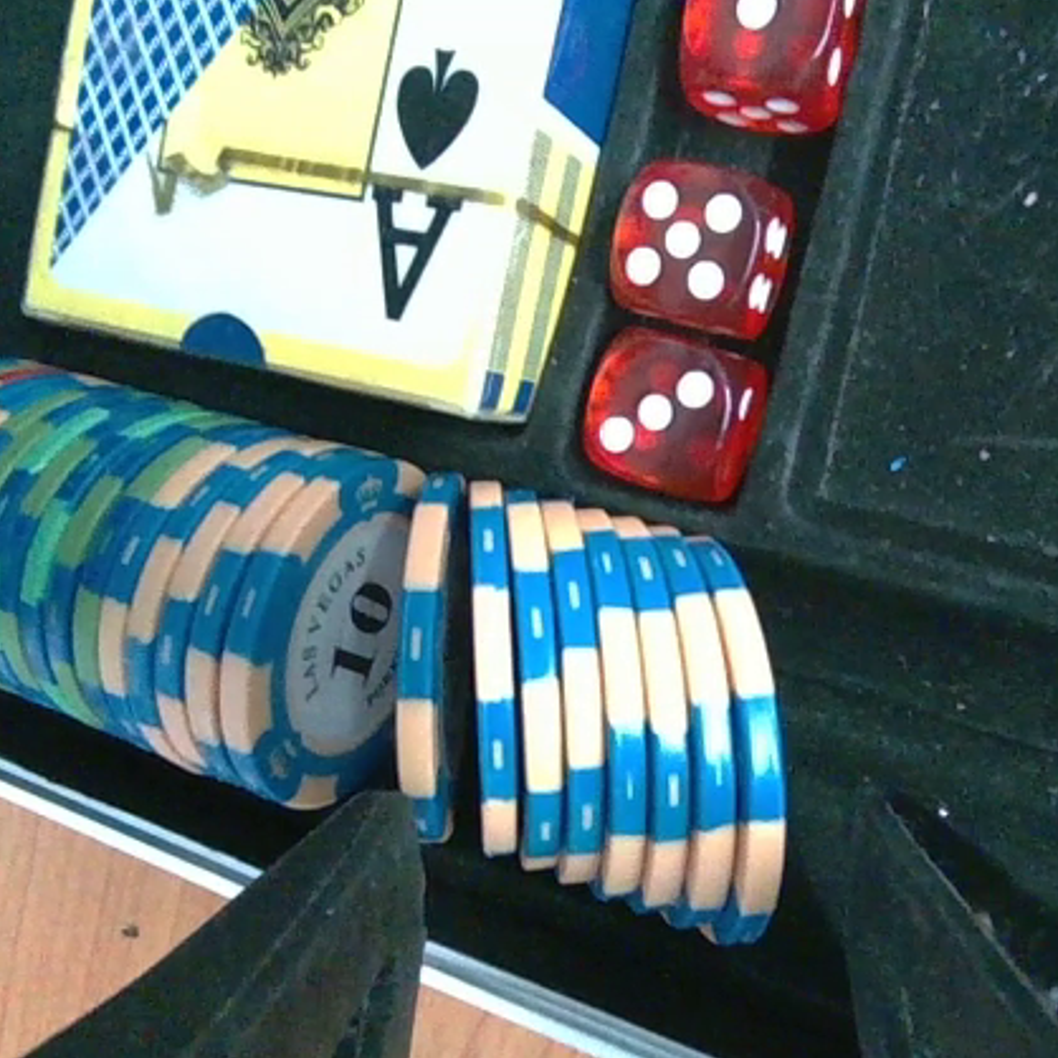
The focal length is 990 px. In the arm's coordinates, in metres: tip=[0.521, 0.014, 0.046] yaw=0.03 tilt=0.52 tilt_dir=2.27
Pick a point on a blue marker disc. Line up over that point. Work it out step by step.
Blue marker disc: pixel (758, 725)
Going straight down, the gripper lands at: (630, 856)
Offset right in the image ≈ 0.013 m
Offset up in the image ≈ 0.015 m
Image right, in the arm's axes = (cos(yaw), sin(yaw)) = (cos(0.03), sin(0.03)) = (1.000, 0.030)
Image up, in the arm's axes = (-sin(yaw), cos(yaw)) = (-0.030, 1.000)
Move = offset right * image right + offset up * image up = 0.013 * (1.000, 0.030) + 0.015 * (-0.030, 1.000) = (0.013, 0.015) m
Target = tip + move = (0.521, 0.014) + (0.013, 0.015) = (0.534, 0.029) m
Length of the move = sqrt(0.013^2 + 0.015^2) = 0.01985 m
Lined up already (within 0.02 m)? 0.01985 < 0.02, so yes
